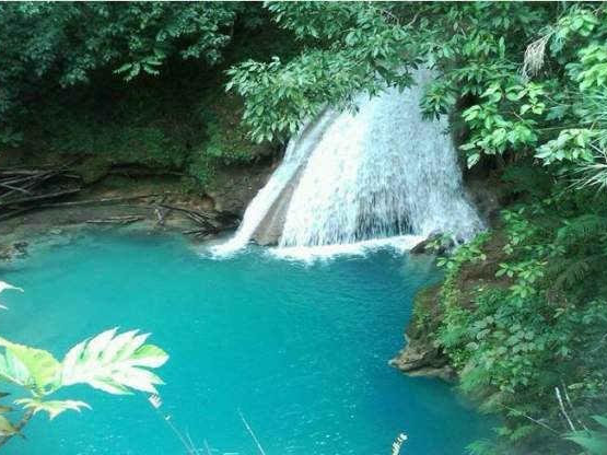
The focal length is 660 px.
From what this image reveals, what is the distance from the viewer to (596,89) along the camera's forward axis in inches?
130

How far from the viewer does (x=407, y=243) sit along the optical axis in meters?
8.80

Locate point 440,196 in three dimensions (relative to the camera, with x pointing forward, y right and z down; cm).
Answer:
(915, 190, -43)

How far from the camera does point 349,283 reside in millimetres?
7843

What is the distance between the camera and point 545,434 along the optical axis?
3.92 meters

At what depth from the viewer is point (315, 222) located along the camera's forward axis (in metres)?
9.05

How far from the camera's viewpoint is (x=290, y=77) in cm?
461

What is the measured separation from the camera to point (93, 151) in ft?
34.5

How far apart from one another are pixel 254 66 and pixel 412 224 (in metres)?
4.83

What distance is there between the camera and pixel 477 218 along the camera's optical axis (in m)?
8.93

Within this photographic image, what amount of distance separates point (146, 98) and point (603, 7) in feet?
28.3

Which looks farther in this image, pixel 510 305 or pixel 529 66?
pixel 510 305

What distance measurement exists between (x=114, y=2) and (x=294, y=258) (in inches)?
169

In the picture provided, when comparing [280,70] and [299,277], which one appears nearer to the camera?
[280,70]

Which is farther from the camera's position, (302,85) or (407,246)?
(407,246)

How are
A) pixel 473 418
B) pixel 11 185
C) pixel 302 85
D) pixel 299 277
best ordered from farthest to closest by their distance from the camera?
pixel 11 185
pixel 299 277
pixel 473 418
pixel 302 85

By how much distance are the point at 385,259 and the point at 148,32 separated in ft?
15.0

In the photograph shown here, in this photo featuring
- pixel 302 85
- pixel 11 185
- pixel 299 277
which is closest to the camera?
pixel 302 85

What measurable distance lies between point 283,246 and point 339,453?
4087 mm

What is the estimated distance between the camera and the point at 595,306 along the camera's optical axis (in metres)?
4.15

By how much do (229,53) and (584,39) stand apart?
743 cm

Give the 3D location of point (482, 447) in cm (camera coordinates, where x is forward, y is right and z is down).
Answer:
(414, 113, 139)

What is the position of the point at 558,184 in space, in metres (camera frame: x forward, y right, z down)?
(4.87, 1.88, -0.32)
